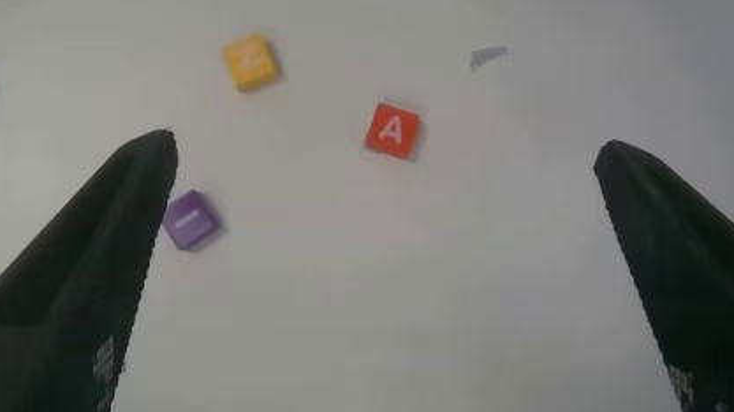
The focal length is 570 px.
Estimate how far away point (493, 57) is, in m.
0.404
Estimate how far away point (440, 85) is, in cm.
40.1
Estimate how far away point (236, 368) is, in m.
0.374
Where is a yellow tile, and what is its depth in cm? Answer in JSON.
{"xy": [249, 58], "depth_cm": 38.7}
